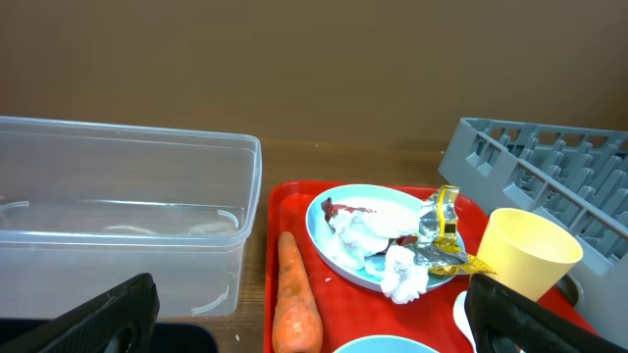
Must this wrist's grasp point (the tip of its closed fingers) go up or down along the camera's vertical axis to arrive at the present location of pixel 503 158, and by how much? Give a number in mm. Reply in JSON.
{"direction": "up", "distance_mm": 60}

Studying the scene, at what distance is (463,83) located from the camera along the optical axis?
59.6 centimetres

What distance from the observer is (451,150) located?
0.540m

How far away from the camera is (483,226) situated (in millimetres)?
424

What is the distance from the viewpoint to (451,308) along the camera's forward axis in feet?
1.006

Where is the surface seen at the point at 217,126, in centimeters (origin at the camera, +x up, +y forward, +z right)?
(9.6, 58.8, -18.0)

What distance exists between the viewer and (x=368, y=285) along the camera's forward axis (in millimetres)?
304

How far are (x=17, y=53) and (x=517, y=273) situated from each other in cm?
74.0

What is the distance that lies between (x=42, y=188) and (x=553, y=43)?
2.709 feet

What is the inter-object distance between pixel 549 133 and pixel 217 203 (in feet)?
1.959

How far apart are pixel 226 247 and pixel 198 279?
1.84 inches

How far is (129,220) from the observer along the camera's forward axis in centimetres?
36.0

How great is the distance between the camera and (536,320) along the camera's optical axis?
0.067m

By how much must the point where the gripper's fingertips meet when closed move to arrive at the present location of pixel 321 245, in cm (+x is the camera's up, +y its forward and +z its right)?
(-4.2, 25.9, 0.9)

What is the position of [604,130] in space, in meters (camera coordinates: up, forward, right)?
(0.086, 0.580, 0.534)

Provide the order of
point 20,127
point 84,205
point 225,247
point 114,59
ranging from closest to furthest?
point 225,247 < point 20,127 < point 84,205 < point 114,59

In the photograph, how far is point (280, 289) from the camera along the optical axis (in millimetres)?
269

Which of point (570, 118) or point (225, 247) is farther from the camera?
point (570, 118)

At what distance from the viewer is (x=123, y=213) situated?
0.369m

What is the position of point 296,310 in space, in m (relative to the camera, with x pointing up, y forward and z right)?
(-0.100, 0.239, -0.013)

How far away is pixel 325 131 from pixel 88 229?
0.408 metres

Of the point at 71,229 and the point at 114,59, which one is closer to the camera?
the point at 71,229

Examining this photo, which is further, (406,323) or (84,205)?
(84,205)

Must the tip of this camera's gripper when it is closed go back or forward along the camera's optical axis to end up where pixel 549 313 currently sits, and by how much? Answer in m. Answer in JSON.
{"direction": "back", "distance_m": 0.027}

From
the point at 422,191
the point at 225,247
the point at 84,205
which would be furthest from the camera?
the point at 422,191

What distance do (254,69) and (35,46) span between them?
34.1 cm

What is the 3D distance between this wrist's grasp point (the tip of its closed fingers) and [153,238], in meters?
0.159
